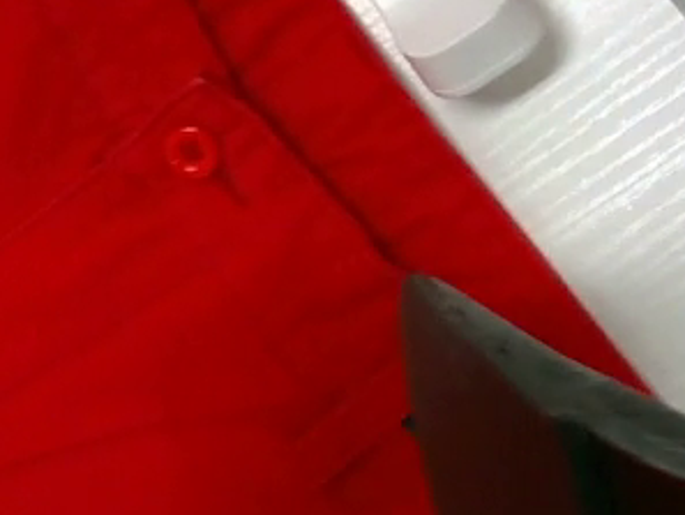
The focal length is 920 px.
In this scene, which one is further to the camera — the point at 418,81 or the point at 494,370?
the point at 418,81

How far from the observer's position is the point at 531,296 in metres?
0.23

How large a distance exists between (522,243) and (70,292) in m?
0.12

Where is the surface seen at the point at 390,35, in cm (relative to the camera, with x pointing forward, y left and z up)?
(20.5, -1.1, 5.0)

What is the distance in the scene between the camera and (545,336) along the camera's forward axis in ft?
0.75

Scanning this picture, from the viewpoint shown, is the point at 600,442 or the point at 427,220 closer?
the point at 600,442

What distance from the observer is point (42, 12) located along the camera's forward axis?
0.24 m

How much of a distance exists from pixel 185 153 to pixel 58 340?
6.9 cm

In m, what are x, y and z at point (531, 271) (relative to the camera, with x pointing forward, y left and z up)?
(0.226, -0.044, -0.003)

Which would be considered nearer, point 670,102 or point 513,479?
point 513,479

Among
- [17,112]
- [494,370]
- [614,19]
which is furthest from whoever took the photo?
[17,112]

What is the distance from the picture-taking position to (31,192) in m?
0.25

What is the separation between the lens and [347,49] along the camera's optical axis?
22.5cm

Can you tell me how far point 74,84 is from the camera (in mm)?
241

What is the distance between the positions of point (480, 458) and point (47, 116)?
0.575ft

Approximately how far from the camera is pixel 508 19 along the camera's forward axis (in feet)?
0.65

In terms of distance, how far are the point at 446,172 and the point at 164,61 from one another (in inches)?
3.05

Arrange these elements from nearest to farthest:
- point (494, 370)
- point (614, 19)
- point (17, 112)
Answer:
1. point (494, 370)
2. point (614, 19)
3. point (17, 112)

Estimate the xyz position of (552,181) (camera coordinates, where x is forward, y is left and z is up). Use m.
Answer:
(0.224, -0.049, 0.018)

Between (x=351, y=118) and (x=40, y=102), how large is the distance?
0.09 meters

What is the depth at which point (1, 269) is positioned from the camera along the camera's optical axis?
0.26 metres

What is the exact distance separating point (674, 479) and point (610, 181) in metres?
0.15

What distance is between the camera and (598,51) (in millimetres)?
215
